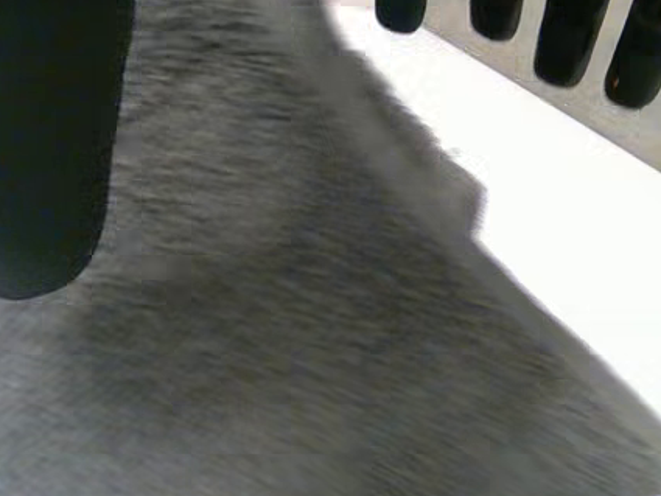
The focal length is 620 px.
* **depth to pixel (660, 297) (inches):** 15
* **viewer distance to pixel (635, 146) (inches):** 26
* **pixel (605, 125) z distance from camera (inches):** 27
